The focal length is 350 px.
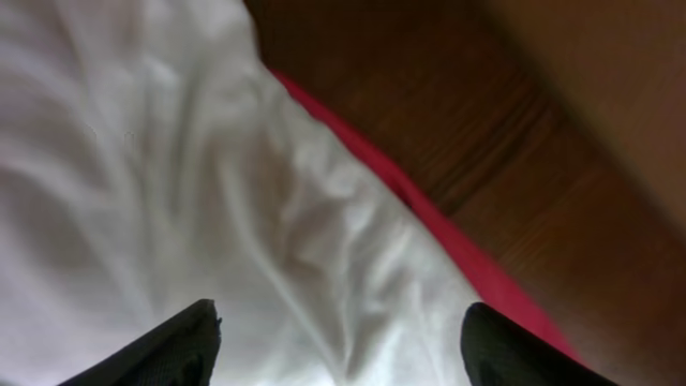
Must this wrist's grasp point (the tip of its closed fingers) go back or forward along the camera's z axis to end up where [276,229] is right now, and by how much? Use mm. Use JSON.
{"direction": "forward", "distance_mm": 68}

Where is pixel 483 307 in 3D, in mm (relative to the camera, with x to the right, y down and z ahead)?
(36, 29, 87)

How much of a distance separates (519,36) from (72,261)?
0.243 m

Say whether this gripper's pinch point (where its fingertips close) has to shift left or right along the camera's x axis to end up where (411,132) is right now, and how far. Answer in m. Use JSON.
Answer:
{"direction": "right", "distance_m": 0.036}

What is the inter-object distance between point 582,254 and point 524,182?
0.156 ft

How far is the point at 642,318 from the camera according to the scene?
0.177 meters

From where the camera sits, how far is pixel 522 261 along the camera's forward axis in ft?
0.573

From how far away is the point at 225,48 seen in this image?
0.163 m

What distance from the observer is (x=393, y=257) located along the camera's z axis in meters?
0.167

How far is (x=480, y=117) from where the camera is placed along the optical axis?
0.178 metres

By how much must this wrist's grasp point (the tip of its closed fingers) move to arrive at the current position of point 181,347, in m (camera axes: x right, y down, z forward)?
(-0.033, -0.002, -0.021)

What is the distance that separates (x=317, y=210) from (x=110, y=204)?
3.67 inches

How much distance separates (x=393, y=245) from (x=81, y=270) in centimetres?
14.1

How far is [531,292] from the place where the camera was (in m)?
0.174

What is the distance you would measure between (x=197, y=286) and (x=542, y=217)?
0.173 meters

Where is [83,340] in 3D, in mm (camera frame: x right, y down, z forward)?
(-113, 65, 151)

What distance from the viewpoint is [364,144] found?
6.78 inches

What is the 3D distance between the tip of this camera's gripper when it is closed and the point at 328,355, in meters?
0.079

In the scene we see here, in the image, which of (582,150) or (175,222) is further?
(582,150)

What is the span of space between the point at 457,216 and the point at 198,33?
152mm

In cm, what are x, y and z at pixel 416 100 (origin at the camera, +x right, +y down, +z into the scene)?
(3.9, -4.6, 17.6)

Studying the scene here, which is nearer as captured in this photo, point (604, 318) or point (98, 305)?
point (98, 305)

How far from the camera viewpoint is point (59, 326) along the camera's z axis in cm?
15.0

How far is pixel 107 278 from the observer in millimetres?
153
